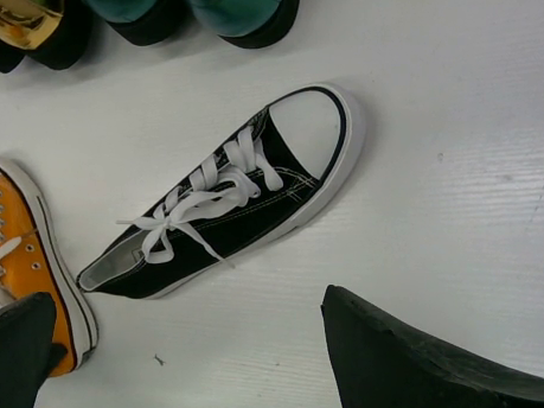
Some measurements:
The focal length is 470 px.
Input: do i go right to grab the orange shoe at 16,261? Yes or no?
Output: no
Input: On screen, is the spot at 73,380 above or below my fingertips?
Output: In the picture, the spot at 73,380 is below the fingertips.
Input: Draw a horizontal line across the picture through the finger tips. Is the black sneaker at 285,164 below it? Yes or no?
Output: No.
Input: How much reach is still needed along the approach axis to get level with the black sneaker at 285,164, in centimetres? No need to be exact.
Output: Around 18 cm to go.
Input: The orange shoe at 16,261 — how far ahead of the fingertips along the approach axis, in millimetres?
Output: The orange shoe at 16,261 is 201 mm ahead.
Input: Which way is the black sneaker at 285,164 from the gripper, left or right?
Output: Right, no doubt.
